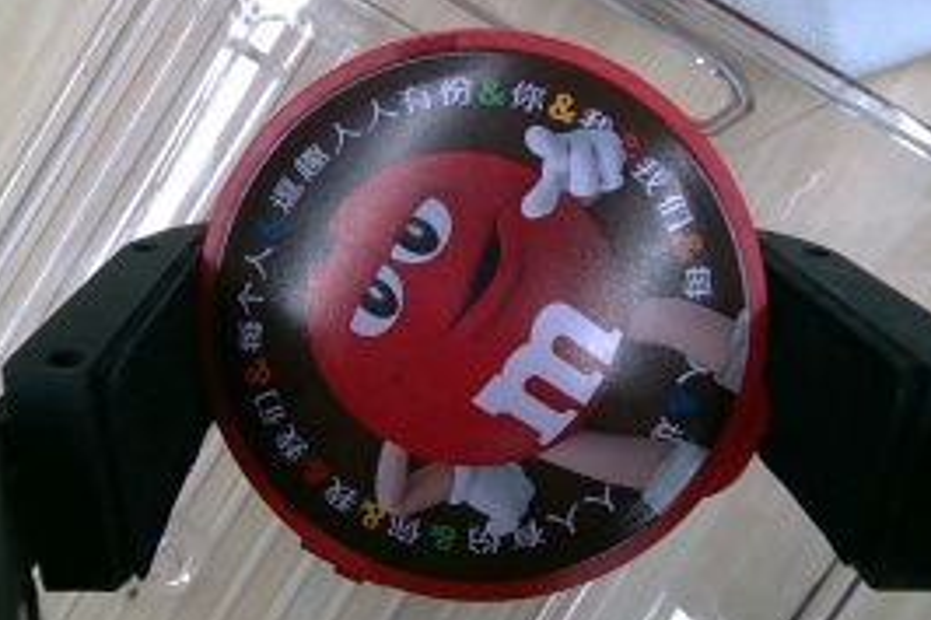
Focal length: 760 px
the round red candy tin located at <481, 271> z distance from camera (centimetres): 7.7
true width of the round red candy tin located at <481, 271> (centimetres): 5.8
